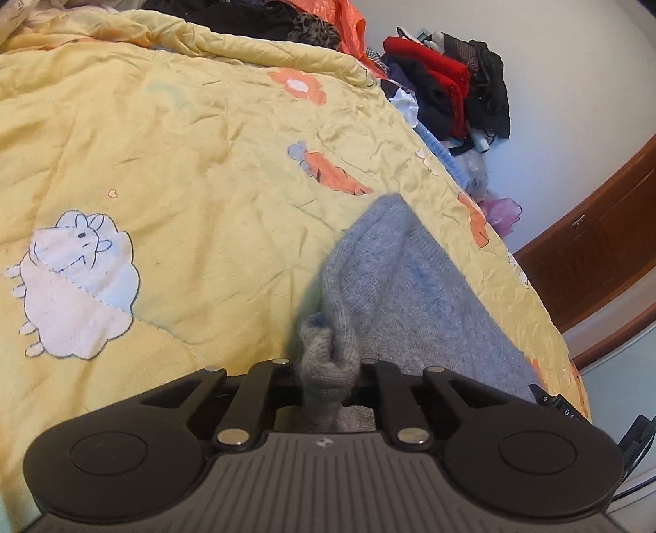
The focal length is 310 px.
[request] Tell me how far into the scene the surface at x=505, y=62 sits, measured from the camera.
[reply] 154.6 centimeters
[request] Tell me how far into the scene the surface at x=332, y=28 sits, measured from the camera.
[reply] 57.6 centimeters
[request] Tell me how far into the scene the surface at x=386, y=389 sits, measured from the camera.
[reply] 8.2 centimeters
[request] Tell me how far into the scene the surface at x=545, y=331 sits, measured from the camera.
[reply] 52.7 centimeters
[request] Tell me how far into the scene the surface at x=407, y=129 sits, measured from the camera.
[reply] 57.5 centimeters
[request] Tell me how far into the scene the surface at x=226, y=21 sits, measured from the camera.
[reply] 34.1 centimeters
